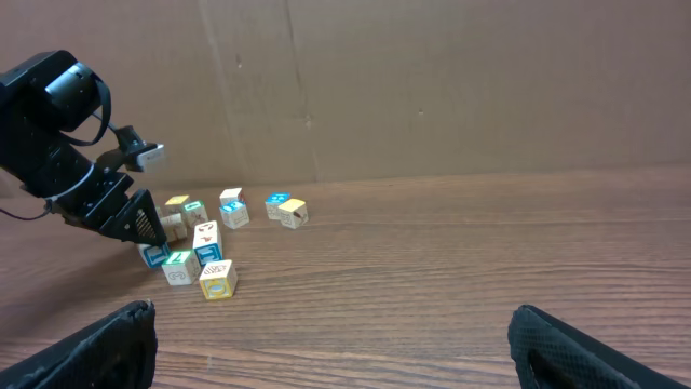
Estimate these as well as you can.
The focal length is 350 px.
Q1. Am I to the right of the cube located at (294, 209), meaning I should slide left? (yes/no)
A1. Yes

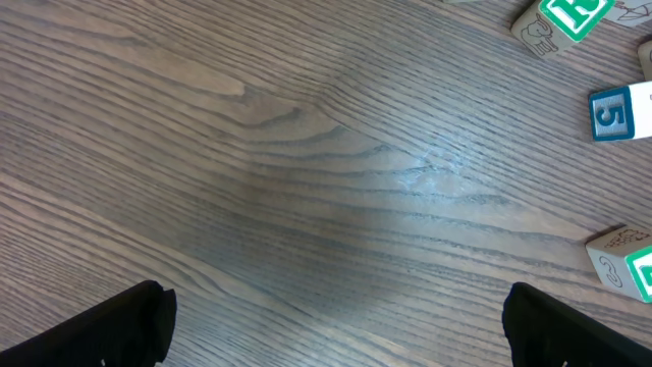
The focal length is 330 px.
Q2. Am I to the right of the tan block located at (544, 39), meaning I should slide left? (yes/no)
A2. No

